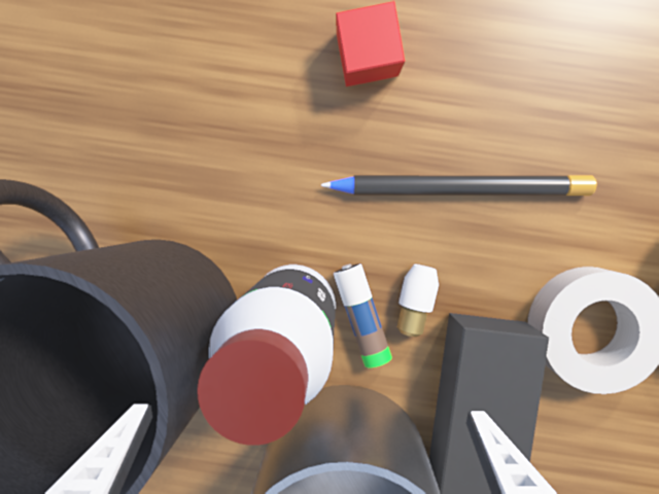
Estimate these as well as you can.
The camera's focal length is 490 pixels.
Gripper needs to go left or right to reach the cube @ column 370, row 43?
I'm going with right.
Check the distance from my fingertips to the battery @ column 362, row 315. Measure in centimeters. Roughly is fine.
That's about 10 centimeters.
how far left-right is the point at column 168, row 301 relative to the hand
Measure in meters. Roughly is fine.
Something like 0.05 meters left.
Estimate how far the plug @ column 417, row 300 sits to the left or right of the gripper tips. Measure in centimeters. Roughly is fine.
5 centimeters right.
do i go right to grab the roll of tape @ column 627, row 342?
yes
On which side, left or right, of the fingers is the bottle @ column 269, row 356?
It's left for the bottle @ column 269, row 356.
